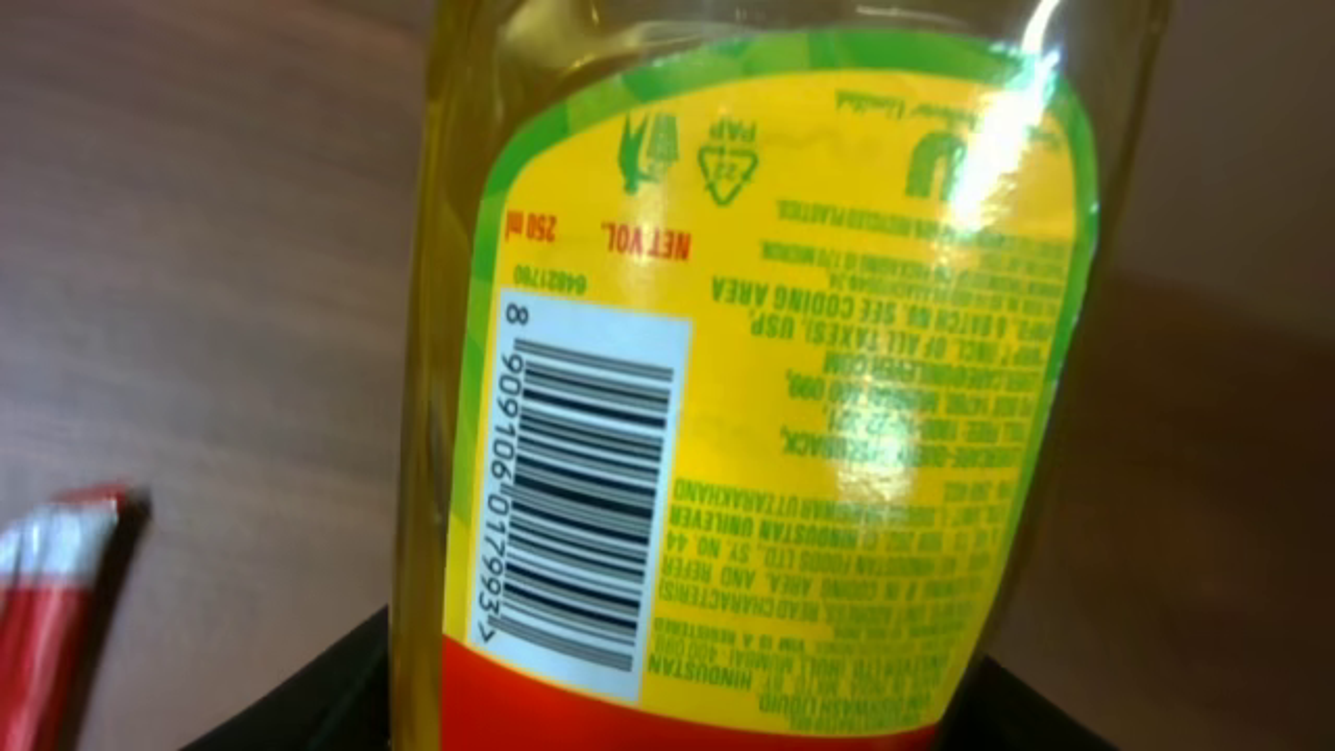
The overall length of the white barcode label works out to 3 centimetres.
